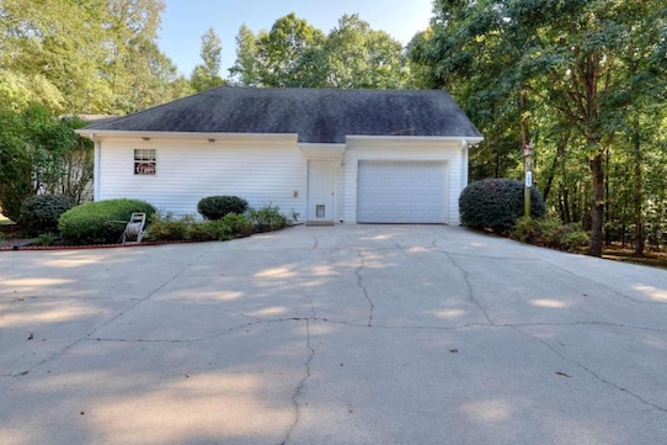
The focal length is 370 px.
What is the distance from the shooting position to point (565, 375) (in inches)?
114

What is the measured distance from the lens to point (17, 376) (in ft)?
8.85

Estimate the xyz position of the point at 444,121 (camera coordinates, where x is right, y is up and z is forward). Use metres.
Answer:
(3.82, 3.50, 12.72)

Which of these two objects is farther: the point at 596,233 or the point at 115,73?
the point at 115,73

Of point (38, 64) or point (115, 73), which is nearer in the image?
point (38, 64)

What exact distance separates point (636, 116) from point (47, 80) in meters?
21.7

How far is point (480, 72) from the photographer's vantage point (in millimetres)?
13353

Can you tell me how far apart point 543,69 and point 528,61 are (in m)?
0.50

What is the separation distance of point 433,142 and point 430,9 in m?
9.32

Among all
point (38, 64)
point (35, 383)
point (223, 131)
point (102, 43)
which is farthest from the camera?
point (102, 43)

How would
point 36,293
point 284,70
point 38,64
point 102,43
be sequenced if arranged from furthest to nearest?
point 284,70, point 102,43, point 38,64, point 36,293

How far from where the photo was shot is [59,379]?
2.67 meters

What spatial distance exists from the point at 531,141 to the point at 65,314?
17.2m

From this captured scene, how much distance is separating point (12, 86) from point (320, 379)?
53.9 ft

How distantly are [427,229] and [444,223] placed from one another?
1950mm

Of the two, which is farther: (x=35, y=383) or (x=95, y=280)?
(x=95, y=280)

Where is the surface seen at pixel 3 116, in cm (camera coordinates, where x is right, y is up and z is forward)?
(-964, 309, 1034)

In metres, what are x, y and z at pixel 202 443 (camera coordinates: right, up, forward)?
(-0.72, -1.20, 2.02)

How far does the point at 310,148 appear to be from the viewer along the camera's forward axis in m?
11.6

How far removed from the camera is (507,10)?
11.0 metres

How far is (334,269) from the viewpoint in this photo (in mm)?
6043

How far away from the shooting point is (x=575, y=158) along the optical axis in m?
16.4

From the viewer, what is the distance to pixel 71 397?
8.00 feet
